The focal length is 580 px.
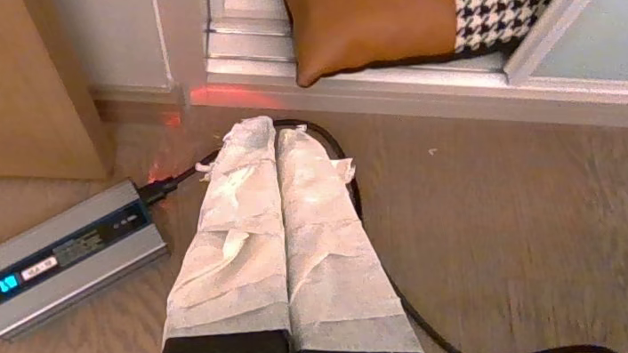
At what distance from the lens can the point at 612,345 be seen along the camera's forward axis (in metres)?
0.77

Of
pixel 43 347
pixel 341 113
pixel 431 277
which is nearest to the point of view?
pixel 43 347

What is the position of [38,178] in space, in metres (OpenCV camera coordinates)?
(-0.381, 0.003, 0.752)

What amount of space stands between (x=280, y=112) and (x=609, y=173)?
459mm

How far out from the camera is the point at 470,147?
86.0cm

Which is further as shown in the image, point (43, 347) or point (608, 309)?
point (608, 309)

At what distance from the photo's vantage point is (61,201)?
29.31 inches

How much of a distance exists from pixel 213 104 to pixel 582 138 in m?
0.53

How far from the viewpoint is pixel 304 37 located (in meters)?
0.70

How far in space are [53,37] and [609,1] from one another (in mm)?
586

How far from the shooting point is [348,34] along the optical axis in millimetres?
691

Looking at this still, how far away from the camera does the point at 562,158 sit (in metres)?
0.87

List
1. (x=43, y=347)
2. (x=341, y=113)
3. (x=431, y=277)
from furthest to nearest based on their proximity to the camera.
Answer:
(x=341, y=113)
(x=431, y=277)
(x=43, y=347)

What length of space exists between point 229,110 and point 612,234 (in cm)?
53.7

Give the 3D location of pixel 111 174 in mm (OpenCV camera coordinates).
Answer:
(-279, -3, 764)

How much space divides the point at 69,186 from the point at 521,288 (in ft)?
1.99

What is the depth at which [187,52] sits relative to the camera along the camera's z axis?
713mm

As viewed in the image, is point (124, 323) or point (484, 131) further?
point (484, 131)

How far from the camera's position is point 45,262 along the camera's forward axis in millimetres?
656

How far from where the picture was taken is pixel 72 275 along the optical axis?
2.153 feet

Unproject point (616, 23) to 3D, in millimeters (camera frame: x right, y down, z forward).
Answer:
(338, -175, 717)

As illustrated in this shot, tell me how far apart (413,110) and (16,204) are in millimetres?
572

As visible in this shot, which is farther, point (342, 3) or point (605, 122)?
point (605, 122)
